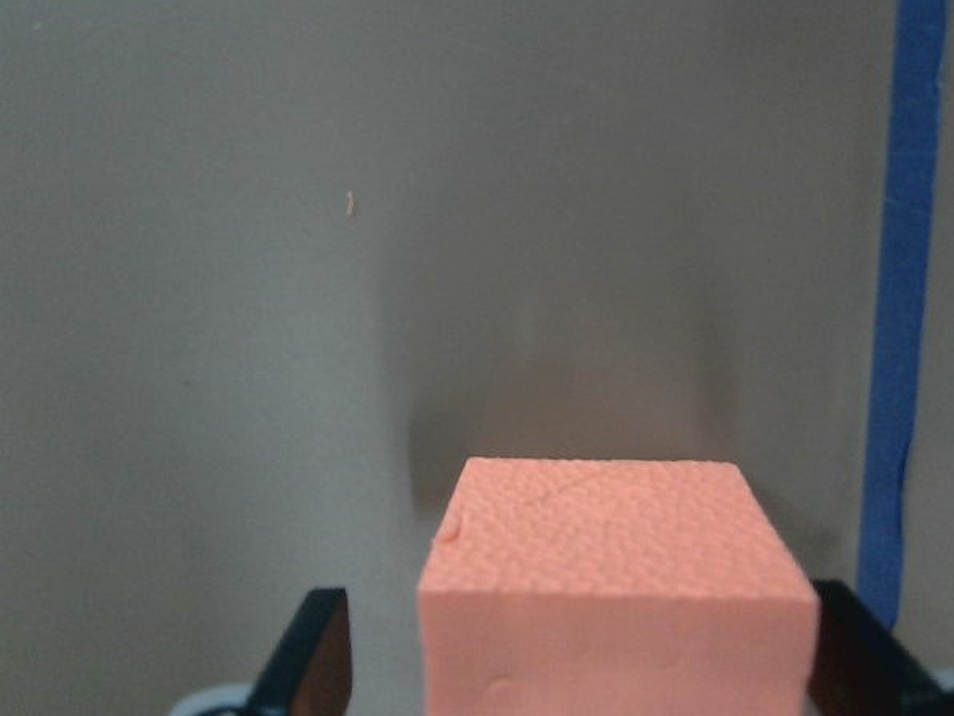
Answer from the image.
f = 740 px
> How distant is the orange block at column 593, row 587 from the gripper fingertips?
52 millimeters, roughly.
